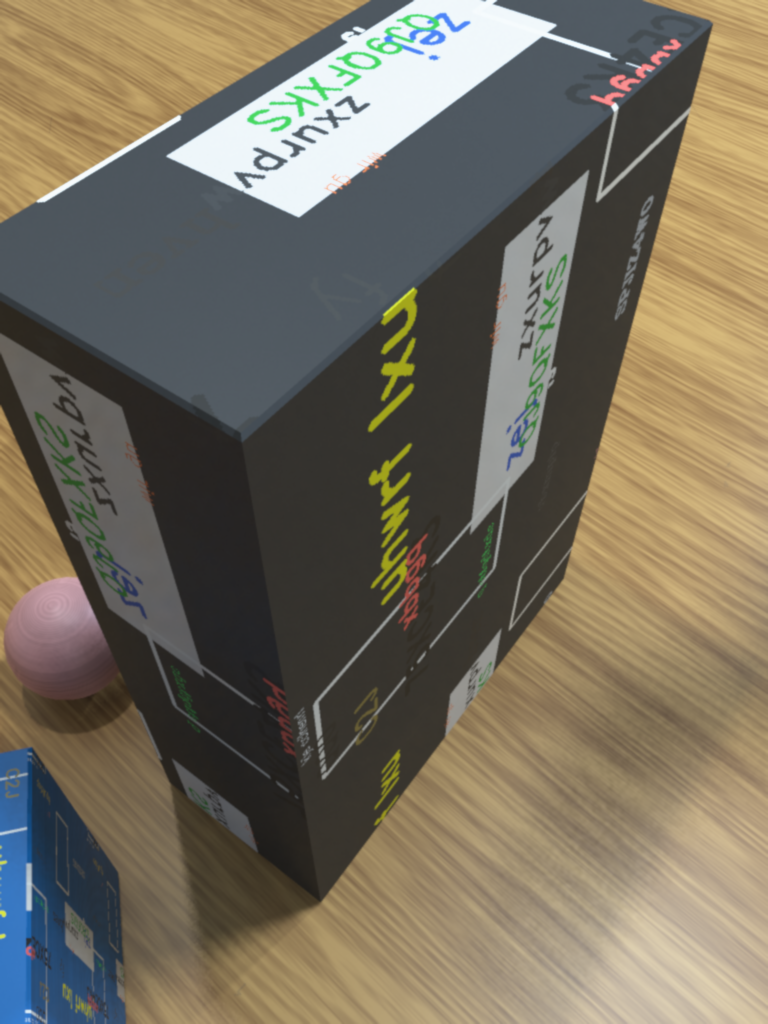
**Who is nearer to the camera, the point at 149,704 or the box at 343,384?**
the box at 343,384

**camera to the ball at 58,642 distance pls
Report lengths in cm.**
~31.2 cm

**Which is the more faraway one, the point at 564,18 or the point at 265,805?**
the point at 265,805

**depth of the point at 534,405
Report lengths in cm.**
~23.2 cm

